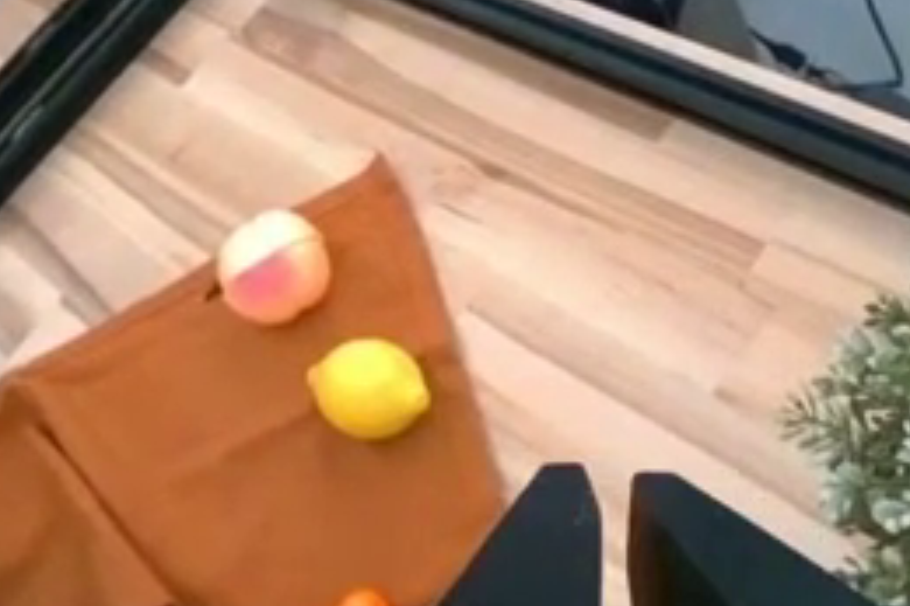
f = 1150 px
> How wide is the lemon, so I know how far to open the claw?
about 4.5 cm
